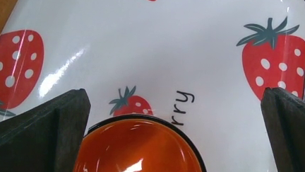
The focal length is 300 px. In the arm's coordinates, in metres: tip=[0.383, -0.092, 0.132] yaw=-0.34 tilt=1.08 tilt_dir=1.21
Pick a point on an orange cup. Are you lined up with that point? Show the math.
Orange cup: at (136, 170)
Where the gripper would land, going straight down: (175, 107)
Gap right in the picture ≈ -0.029 m
Gap up in the picture ≈ -0.048 m
Picture right, in the arm's axes = (cos(yaw), sin(yaw)) = (cos(-0.34), sin(-0.34)) = (0.943, -0.333)
Picture up, in the arm's axes = (-sin(yaw), cos(yaw)) = (0.333, 0.943)
Move = gap right × picture right + gap up × picture up = -0.029 × (0.943, -0.333) + (-0.048) × (0.333, 0.943) = (-0.043, -0.036) m
Goal = tip + move = (0.383, -0.092) + (-0.043, -0.036) = (0.340, -0.128) m
Length of the move = √((-0.043)² + (-0.036)²) = 0.056 m
Lined up (within 0.02 m)? 0.056 ≥ 0.02, so no
